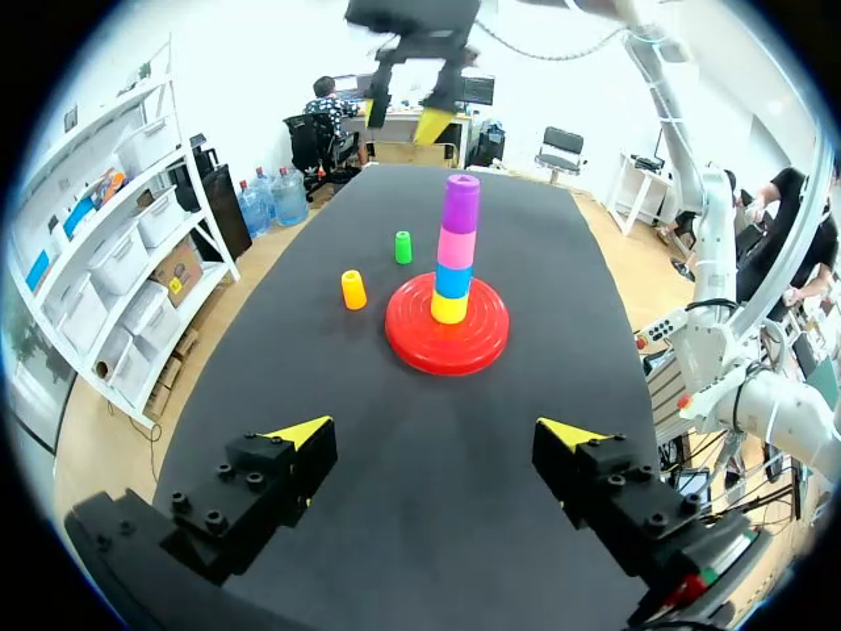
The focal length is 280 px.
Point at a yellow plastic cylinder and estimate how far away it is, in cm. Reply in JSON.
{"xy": [351, 279], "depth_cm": 37.1}
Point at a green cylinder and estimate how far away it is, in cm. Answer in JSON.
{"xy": [401, 239], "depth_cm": 44.1}
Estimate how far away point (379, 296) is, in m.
0.424
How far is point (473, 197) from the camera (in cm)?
23.9
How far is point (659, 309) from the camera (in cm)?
137.8
